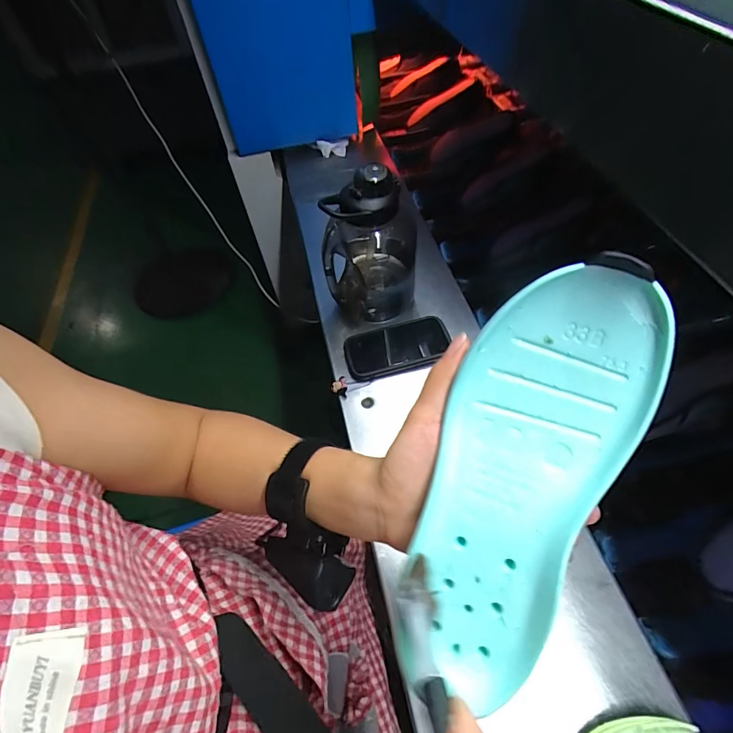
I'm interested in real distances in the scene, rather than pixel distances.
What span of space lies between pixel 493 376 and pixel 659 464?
0.473 m

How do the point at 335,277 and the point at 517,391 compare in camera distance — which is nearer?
the point at 517,391

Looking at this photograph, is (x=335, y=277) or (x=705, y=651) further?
(x=335, y=277)

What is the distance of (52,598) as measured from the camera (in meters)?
0.164

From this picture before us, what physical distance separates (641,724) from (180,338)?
1.933 metres

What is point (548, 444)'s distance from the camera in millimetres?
211

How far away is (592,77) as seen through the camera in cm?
115.2

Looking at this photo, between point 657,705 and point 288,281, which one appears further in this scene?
point 288,281

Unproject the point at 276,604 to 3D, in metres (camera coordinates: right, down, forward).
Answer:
(-0.072, 0.191, 0.332)

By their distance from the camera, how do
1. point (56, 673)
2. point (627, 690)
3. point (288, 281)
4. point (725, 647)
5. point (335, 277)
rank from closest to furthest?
point (56, 673), point (627, 690), point (725, 647), point (335, 277), point (288, 281)

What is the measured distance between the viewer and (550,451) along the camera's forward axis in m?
0.211

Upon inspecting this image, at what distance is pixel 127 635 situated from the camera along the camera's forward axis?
0.613ft

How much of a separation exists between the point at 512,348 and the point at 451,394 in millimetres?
40

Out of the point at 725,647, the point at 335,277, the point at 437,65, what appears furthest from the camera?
the point at 437,65

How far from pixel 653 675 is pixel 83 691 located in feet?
1.515

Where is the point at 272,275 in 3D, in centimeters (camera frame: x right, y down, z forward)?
(-32.3, -31.4, 142.8)

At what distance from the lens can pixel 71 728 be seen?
15.9 centimetres

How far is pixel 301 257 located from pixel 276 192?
223 millimetres

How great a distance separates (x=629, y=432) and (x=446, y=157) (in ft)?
3.167

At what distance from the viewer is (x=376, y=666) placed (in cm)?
44.0

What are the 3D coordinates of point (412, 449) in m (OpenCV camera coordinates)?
(0.025, 0.044, 0.220)

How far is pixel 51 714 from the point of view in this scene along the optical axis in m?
0.154

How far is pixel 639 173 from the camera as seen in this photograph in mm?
718
